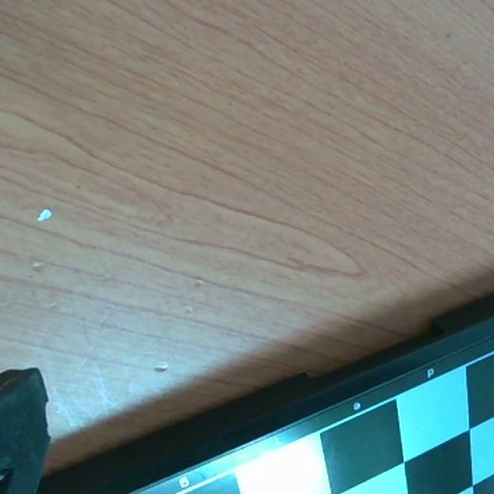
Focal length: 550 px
Checking alignment with the board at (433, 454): does the arm go left or right?
right

Along the gripper's pointing direction, would the board lie beyond a 0.1 m advance? (yes/no)
no

Vertical misalignment, gripper frame, to the board: how much and which way? Report lengths in m.
down 0.108 m

